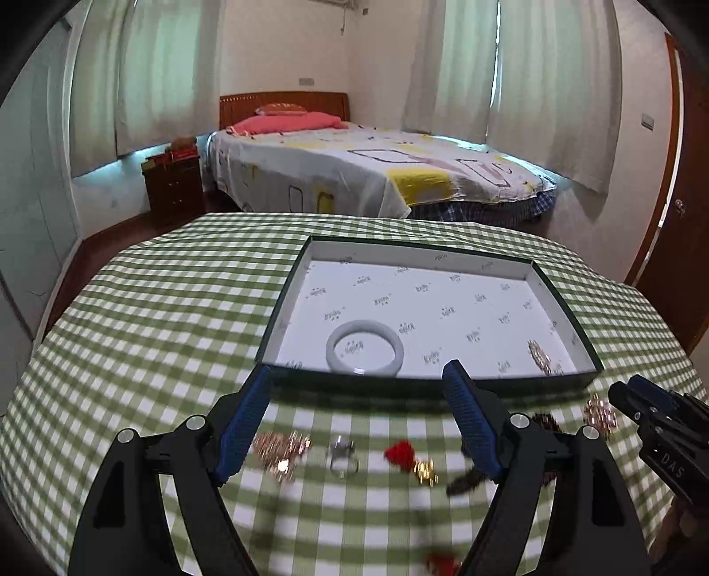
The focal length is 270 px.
Q: depth of the point at 192,94
Answer in a sentence.
A: Relative to the camera, the point at 192,94 sits at a depth of 140.5 centimeters.
Q: Is the point at 411,188 more than 40 centimeters from where the picture was taken?
A: yes
Q: How far is the point at 499,196 from where the picture was taken? Answer in a sentence.
A: The distance from the camera to the point at 499,196 is 88.1 centimeters.
Q: Does the point at 442,230 fall at a range of less than 20 centimeters from the camera?
A: no
Q: how far away is the point at 248,288 from the camera in this shot
Answer in a sentence.
A: Along the camera's viewing axis, the point at 248,288 is 31.2 centimeters out.
Q: Less than 30 centimeters from the camera: is that where the point at 444,451 is?
A: yes
Q: What is the depth value of the point at 182,286? Answer in a sentence.
A: The distance between the camera and the point at 182,286 comes out to 30.8 centimeters.
